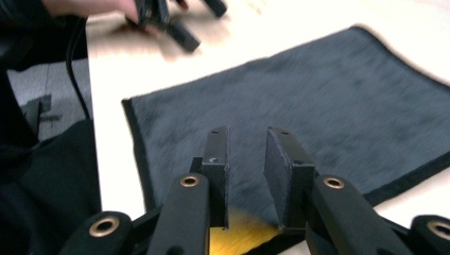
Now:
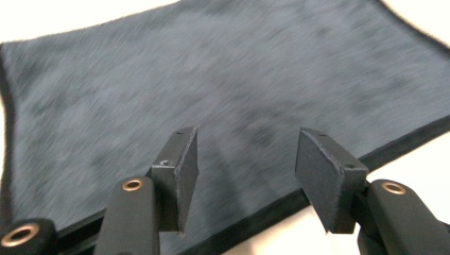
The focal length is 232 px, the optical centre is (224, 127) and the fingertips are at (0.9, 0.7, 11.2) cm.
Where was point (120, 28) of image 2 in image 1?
[206, 84]
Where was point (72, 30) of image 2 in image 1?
[173, 86]
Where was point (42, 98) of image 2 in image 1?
[162, 135]
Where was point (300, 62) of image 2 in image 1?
[346, 105]
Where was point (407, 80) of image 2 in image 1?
[433, 116]
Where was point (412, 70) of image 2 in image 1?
[436, 109]
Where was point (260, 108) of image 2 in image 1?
[323, 140]
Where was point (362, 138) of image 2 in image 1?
[407, 159]
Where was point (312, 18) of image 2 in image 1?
[349, 73]
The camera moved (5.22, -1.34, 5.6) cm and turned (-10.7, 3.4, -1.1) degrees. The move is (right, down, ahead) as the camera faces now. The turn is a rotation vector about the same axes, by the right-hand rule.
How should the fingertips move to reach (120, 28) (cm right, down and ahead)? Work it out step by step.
In image 1: (206, 84)
Lens distortion: small
Corrected for the turn = (206, 84) rotated by (10.7, -3.4, 1.1) degrees = (192, 36)
Shift in x = 192 - 120 = 72 px
Pixels from centre = 192 - 224 = -32 px
Depth = (focal length · move right - pixels from centre · move ahead) / shift = (232 · 5.22 - (-32) · 5.6) / 72 = (1211.04 - (-179.2)) / 72 = 1390.24 / 72 = 19.3 cm
Right of the camera ≈ -8.8 cm
Down from the camera ≈ -8.3 cm
From the fingertips = (right, down, depth) - fingertips = (-8.8, -8.3, 19.3) - (0.9, 0.7, 11.2) = (-9.7, -9.0, 8.1) cm
Would closing now pinch that exact spot? no
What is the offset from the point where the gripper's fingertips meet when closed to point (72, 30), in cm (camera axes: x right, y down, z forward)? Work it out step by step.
In image 1: (173, 86)
Lens distortion: small
Corrected for the turn = (173, 86) rotated by (10.7, -3.4, 1.1) degrees = (156, 37)
Shift in x = 156 - 72 = 84 px
Pixels from centre = 156 - 224 = -68 px
Depth = (focal length · move right - pixels from centre · move ahead) / shift = (232 · 5.22 - (-68) · 5.6) / 84 = (1211.04 - (-380.8)) / 84 = 1591.84 / 84 = 19.0 cm
Right of the camera ≈ -12.6 cm
Down from the camera ≈ -8.0 cm
From the fingertips = (right, down, depth) - fingertips = (-12.6, -8.0, 19.0) - (0.9, 0.7, 11.2) = (-13.5, -8.7, 7.8) cm
Would closing now pinch that exact spot? no
